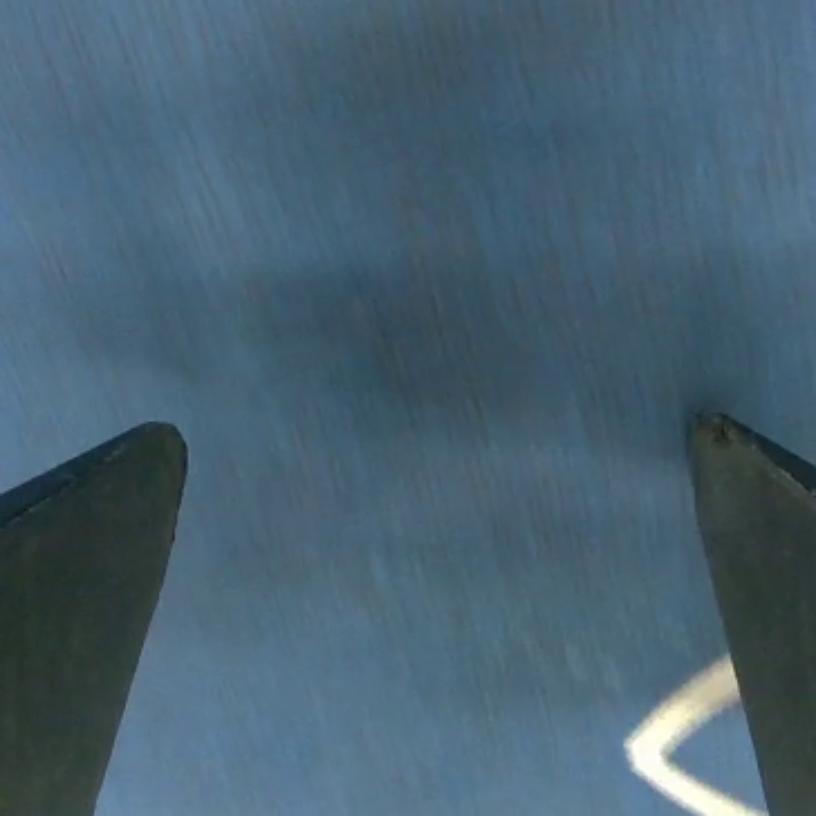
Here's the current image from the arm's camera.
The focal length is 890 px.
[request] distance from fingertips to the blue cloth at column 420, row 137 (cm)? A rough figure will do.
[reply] 5
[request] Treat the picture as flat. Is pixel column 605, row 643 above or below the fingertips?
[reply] below
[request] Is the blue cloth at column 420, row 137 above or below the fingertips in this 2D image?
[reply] above
